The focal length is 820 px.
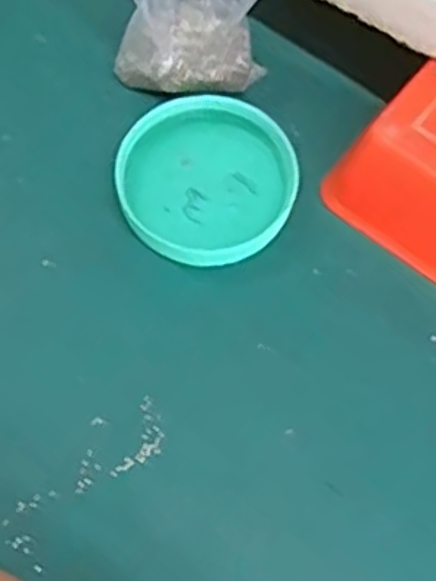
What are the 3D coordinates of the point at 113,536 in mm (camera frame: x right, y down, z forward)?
(-35, 82, 269)

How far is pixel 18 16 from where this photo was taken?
358 mm

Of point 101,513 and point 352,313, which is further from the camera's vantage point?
point 352,313

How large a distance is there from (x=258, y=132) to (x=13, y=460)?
155mm

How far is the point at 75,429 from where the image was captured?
28.1 cm

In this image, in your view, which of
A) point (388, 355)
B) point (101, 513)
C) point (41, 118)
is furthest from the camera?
point (41, 118)

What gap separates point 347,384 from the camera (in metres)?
0.293

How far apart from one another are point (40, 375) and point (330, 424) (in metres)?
0.105

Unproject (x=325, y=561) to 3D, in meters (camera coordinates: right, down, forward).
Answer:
(0.036, 0.090, 0.270)

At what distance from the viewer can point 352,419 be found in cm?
28.8

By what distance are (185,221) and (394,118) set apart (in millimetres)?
83

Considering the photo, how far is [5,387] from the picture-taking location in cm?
29.0

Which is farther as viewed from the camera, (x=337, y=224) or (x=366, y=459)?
(x=337, y=224)

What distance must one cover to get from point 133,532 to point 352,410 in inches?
3.43

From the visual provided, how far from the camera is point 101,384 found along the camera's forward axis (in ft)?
0.947

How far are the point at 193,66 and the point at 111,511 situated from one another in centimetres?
17.3

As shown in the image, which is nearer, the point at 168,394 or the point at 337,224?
the point at 168,394

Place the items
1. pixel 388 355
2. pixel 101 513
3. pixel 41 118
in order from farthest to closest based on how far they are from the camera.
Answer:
pixel 41 118 > pixel 388 355 > pixel 101 513

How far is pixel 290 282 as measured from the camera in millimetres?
309

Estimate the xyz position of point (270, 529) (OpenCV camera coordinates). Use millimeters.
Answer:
(18, 80, 273)

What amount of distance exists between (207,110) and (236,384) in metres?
0.109

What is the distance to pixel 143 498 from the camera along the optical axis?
27.4cm

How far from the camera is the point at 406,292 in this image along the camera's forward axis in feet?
1.012
